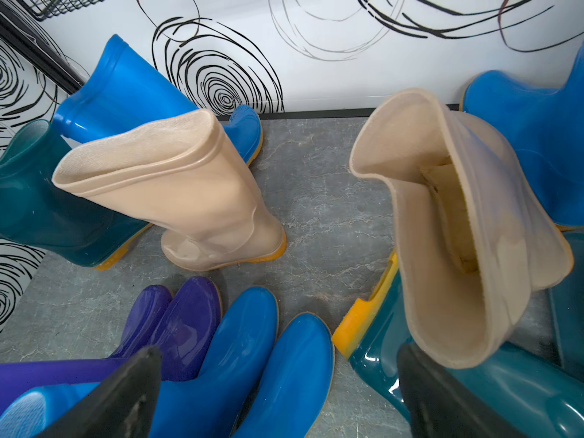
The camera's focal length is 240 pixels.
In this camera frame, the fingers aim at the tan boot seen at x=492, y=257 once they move up.
